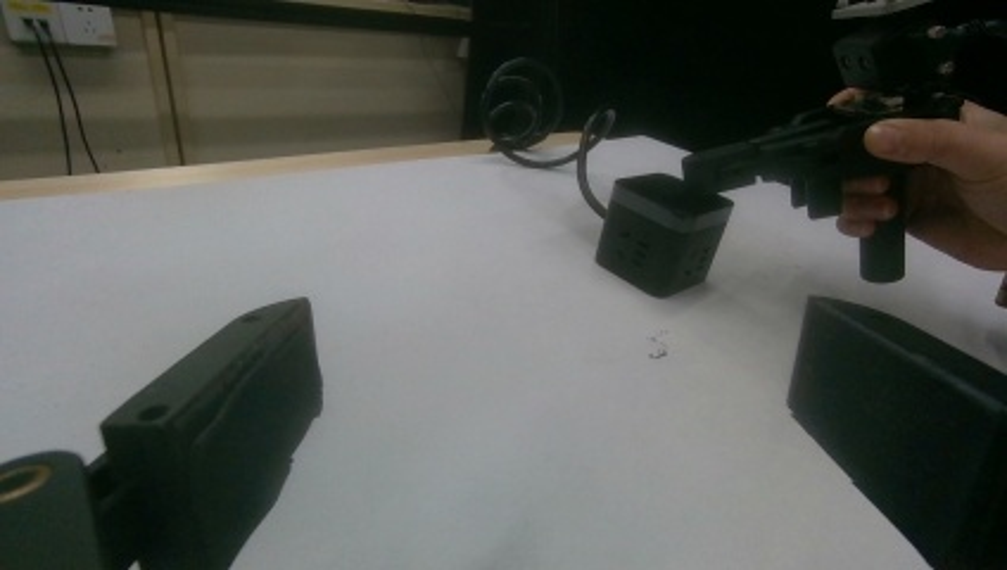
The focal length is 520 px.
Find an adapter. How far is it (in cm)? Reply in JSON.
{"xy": [666, 219], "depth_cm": 29.7}
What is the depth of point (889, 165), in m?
0.284
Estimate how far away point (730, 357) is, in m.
0.275
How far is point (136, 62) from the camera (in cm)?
114.7
